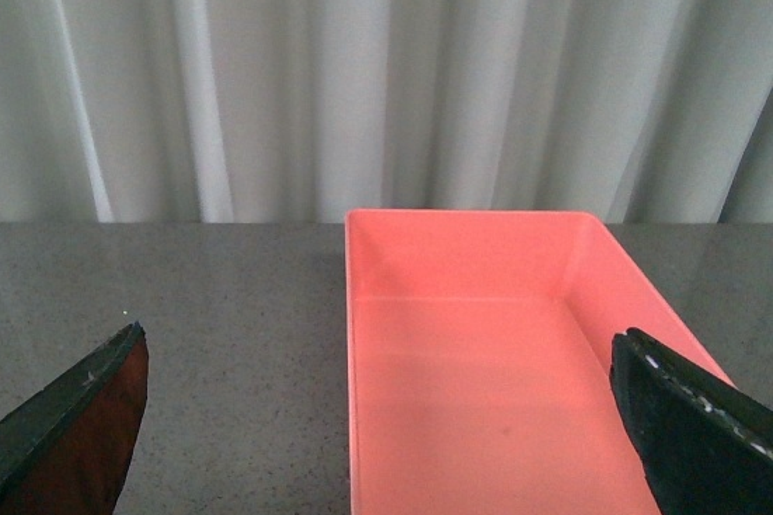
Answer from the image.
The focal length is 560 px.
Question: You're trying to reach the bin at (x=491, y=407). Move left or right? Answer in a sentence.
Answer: The side of the gripper that the bin at (x=491, y=407) is on is the right.

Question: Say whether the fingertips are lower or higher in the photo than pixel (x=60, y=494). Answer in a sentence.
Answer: In the photo, the fingertips appear higher than pixel (x=60, y=494).

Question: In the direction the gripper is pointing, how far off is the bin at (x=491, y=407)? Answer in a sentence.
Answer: Along the tool axis, the bin at (x=491, y=407) sits beyond the tool tip by 232 mm.

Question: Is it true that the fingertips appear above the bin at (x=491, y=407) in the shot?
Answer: Yes.

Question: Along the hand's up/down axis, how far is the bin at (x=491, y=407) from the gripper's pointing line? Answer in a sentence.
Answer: In the eye-in-hand camera, the up/down gap between the gripper's aim and the bin at (x=491, y=407) is 283 mm down.

